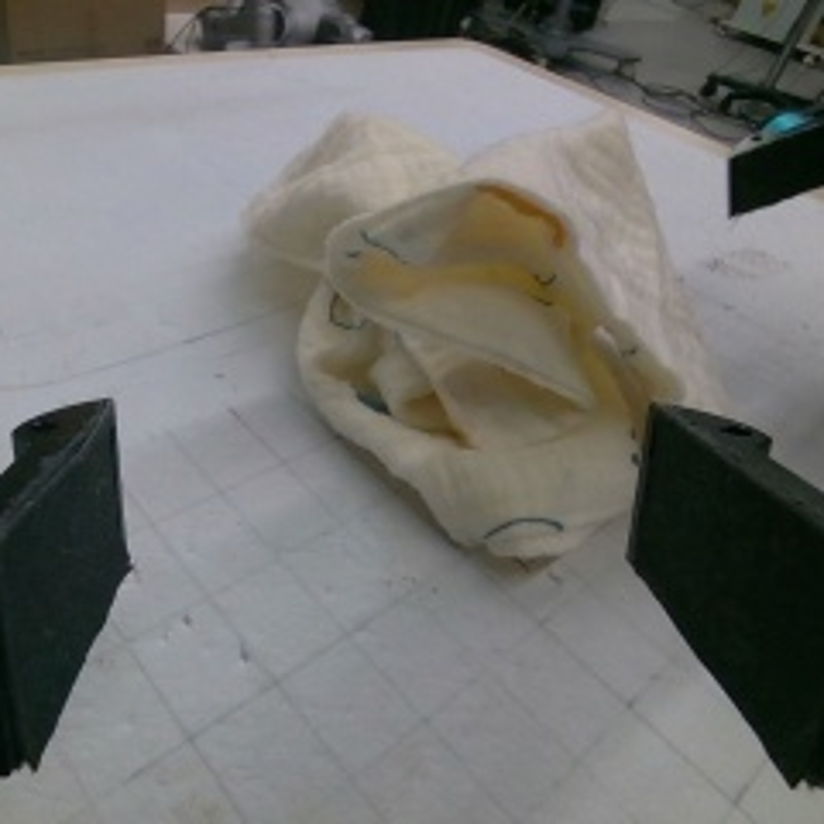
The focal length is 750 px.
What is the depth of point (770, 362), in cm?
27.9
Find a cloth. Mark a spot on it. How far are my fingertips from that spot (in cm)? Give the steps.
Where the fingertips would meet: pixel (370, 461), depth ≈ 11.4 cm
Cloth: pixel (499, 334), depth ≈ 17.7 cm
Forward = object depth - fingertip depth = 17.7 - 11.4 = 6.3 cm
Right of the fingertips ≈ 3.6 cm
Down from the fingertips ≈ -2.6 cm
Distance = √(forward² + right² + down²) = √(6.3² + 3.6² + (-2.6)²) = 7.7 cm
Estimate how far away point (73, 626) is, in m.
0.08
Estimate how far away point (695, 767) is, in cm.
15.0
